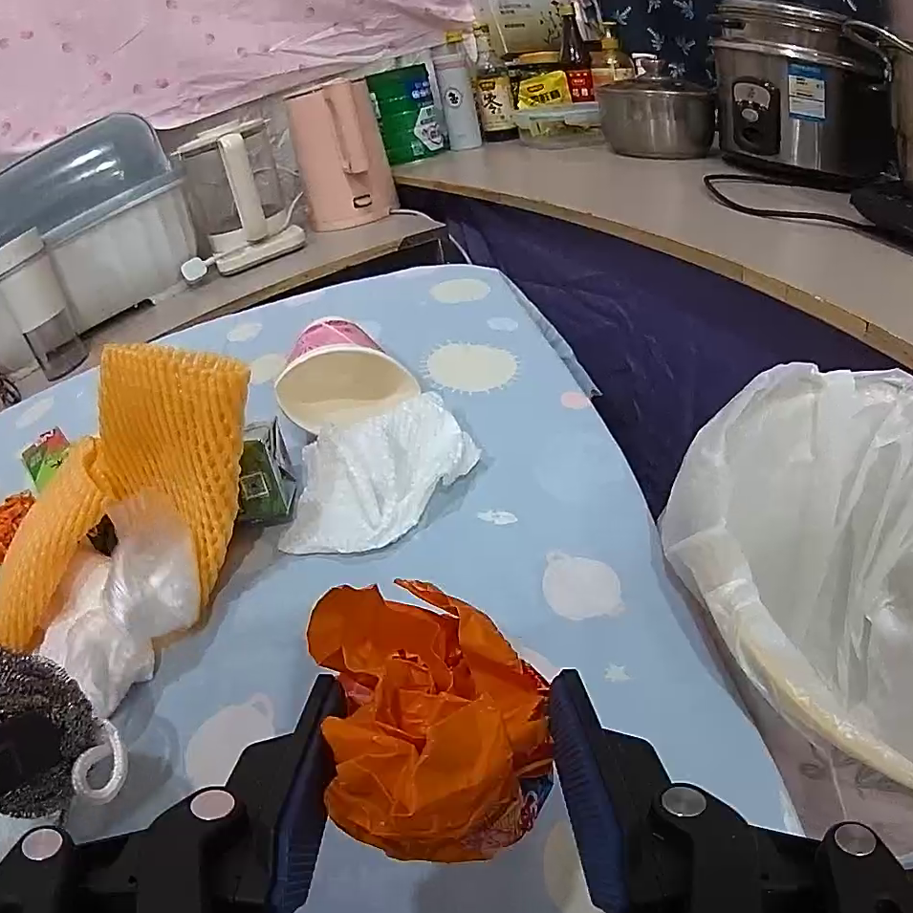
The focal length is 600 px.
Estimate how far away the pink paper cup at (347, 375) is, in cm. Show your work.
Actual size ≈ 6.4 cm
Edge pixels: (301, 427), (377, 343)
Apparent size = sqrt((377 - 301)^2 + (427 - 343)^2) = 113 px
Distance = focal length * actual size / apparent size = 600 * 6.4 / 113 = 34.0 cm
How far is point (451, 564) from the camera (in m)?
0.27
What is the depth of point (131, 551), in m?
0.24
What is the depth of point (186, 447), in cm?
23.6
